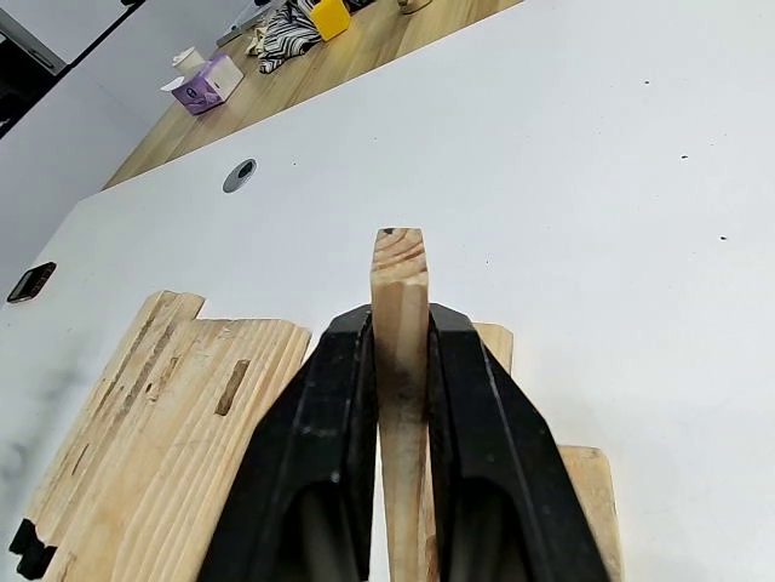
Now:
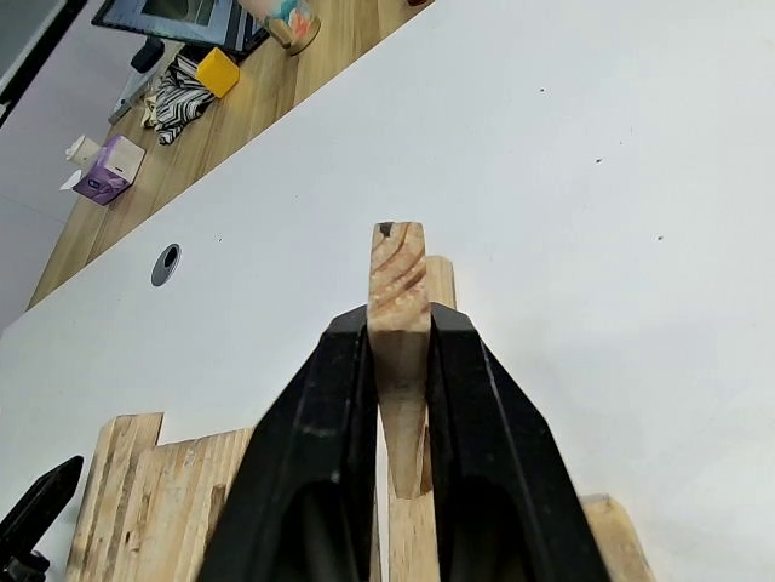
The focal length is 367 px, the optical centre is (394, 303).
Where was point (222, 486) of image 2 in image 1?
[245, 362]
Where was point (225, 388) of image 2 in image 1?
[265, 289]
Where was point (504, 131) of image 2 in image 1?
[592, 116]
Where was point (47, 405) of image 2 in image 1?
[102, 273]
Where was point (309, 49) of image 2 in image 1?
[423, 11]
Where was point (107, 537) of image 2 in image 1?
[128, 386]
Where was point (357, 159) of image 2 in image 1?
[442, 116]
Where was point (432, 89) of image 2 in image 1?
[534, 66]
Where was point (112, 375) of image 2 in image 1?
[166, 259]
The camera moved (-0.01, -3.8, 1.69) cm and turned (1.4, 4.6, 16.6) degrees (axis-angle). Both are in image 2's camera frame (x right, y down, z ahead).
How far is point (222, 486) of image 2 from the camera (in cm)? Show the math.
Same point in image 1: (245, 362)
Lens distortion: small
Corrected for the turn = (245, 362) rotated by (-1.4, -4.6, -16.6) degrees = (235, 420)
Shift in y = 420 - 486 = -66 px
Pixels from centre = 420 - 303 = 117 px
Depth = (focal length * move down - pixels from centre * move ahead) / shift = (367 * (-3.8) - 117 * 1.69) / (-66) = (-1394.6 - 197.73) / (-66) = -1592.33 / (-66) = 24.1 cm
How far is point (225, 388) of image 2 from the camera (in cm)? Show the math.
Same point in image 1: (265, 289)
Lens distortion: small
Corrected for the turn = (265, 289) rotated by (-1.4, -4.6, -16.6) degrees = (234, 341)
Shift in y = 341 - 388 = -47 px
Pixels from centre = 341 - 303 = 38 px
Depth = (focal length * move down - pixels from centre * move ahead) / shift = (367 * (-3.8) - 38 * 1.69) / (-47) = (-1394.6 - 64.22) / (-47) = -1458.82 / (-47) = 31.0 cm
